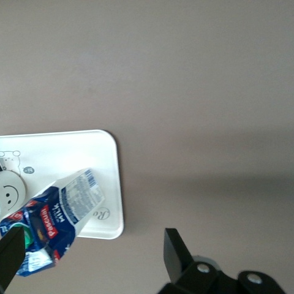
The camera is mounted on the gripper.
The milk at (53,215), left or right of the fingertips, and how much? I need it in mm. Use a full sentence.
For the fingers to line up with the milk at (53,215), the hand should shift 72 mm left.

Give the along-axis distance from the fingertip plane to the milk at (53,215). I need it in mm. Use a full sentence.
The milk at (53,215) lies ahead of the gripper tips, along the gripper axis, by 166 mm.

